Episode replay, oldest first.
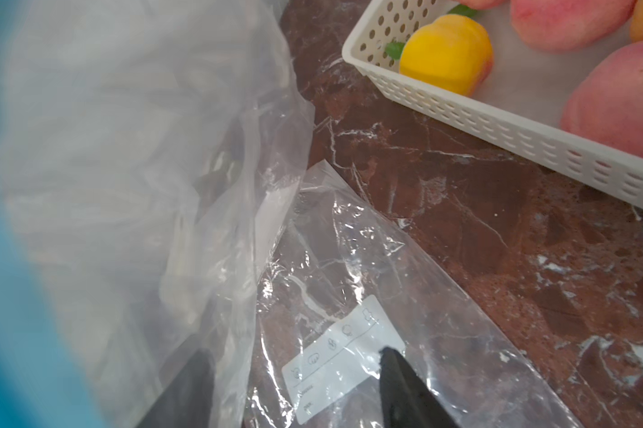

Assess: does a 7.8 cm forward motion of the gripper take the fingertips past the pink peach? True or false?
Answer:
false
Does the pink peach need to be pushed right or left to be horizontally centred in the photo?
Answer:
left
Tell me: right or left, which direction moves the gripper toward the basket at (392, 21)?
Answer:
right
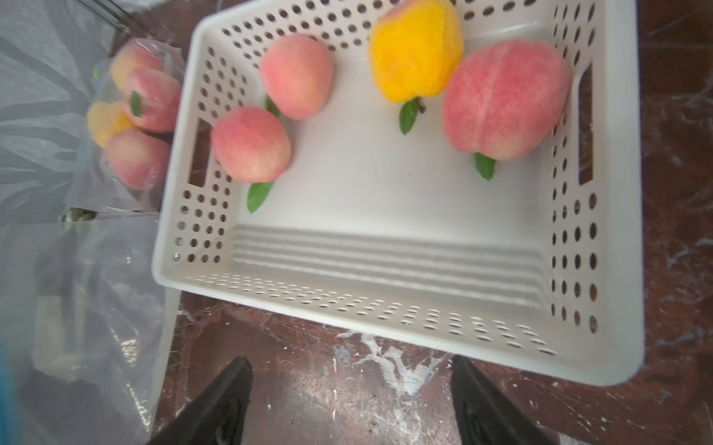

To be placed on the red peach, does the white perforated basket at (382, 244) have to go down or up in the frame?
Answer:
up
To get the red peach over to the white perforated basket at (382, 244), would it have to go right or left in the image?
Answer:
right
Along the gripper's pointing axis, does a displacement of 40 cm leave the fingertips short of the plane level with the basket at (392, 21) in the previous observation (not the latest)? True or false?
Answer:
false
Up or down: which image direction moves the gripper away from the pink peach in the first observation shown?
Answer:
down
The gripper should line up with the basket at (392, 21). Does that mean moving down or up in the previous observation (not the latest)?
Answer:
up
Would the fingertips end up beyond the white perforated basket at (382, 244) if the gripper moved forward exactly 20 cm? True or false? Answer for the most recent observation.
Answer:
true
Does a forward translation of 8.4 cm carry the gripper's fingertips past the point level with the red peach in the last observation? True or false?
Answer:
false
